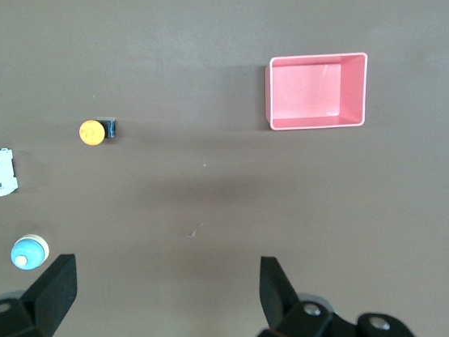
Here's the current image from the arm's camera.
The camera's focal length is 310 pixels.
Sideways, where's the yellow button at (91, 132) compared to the fingertips? Give it in meters. Positive means right.

-0.140

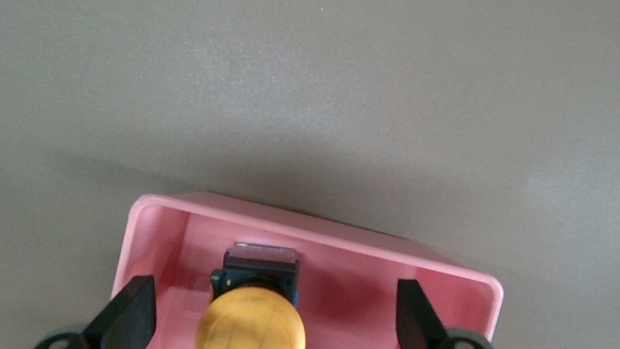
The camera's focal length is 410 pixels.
Sideways, where's the yellow button at (251, 339) compared to the fingertips? Give it in meters. Positive means right.

-0.008

